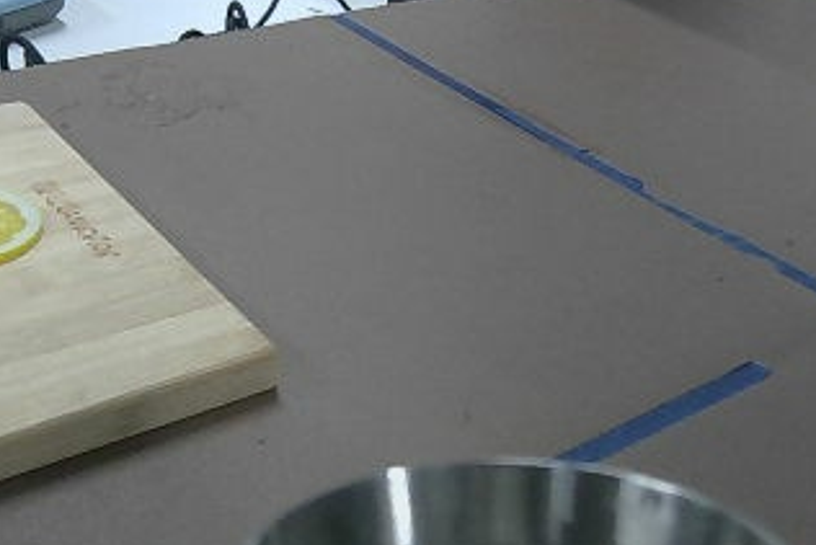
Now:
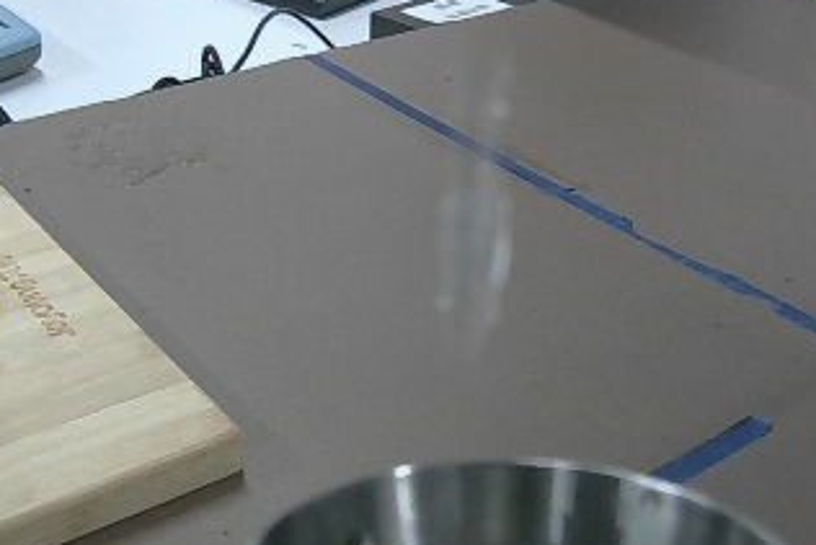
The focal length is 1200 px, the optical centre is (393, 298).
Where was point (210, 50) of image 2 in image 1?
[236, 5]
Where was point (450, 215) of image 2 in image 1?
[470, 169]
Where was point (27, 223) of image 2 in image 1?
[69, 154]
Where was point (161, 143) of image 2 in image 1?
[192, 89]
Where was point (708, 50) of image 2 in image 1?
[718, 29]
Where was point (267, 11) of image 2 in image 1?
out of view
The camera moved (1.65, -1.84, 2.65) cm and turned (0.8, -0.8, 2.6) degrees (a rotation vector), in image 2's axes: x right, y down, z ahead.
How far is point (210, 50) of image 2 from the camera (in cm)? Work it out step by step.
In image 1: (236, 5)
Lens distortion: small
With the camera's turn undone = (236, 5) rotated by (-0.8, 0.8, -2.6) degrees = (241, 30)
Parallax in x = 241 − 210 = 31 px
Pixels from centre = 241 − 393 = -152 px
Depth = (focal length × move right − pixels from centre × move ahead) / parallax = (1200 × 1.65 − (-152) × 2.65) / 31 = (1980 − (-402.8)) / 31 = 2382.8 / 31 = 76.9 cm
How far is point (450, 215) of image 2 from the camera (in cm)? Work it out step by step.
In image 1: (470, 169)
Lens distortion: small
With the camera's turn undone = (470, 169) rotated by (-0.8, 0.8, -2.6) degrees = (481, 182)
Parallax in y = 182 − 215 = -33 px
Pixels from centre = 182 − 298 = -116 px
Depth = (focal length × move down − pixels from centre × move ahead) / parallax = (1200 × (-1.84) − (-116) × 2.65) / (-33) = (-2208 − (-307.4)) / (-33) = -1900.6 / (-33) = 57.6 cm
